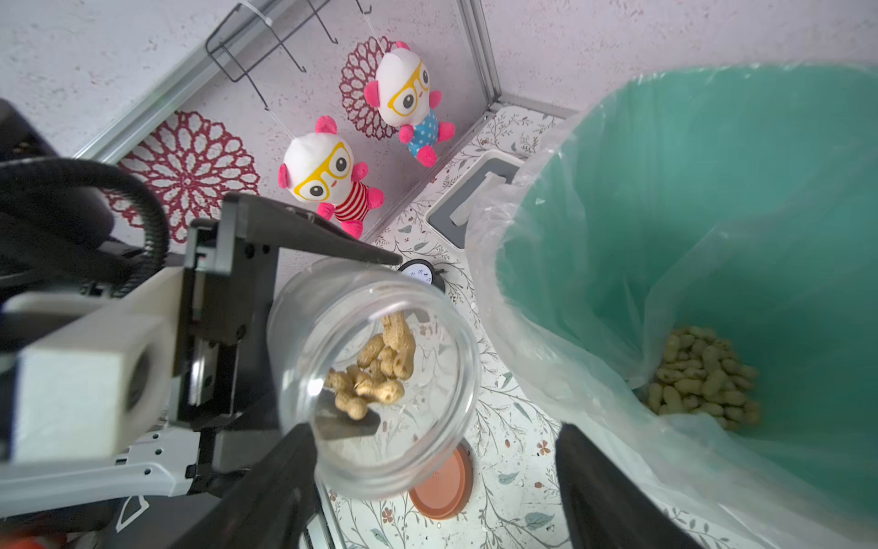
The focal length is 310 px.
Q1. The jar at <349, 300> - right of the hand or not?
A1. No.

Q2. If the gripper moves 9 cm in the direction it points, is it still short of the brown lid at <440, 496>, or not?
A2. Yes.

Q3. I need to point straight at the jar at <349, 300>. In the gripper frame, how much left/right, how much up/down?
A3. 3.5 cm left / 2.4 cm up.

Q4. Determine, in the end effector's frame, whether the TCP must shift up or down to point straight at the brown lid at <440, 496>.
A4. Down.

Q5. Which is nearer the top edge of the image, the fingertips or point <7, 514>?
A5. The fingertips.

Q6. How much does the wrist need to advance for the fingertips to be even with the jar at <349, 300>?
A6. Around 3.9 cm.

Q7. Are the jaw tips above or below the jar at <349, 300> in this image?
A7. Below.

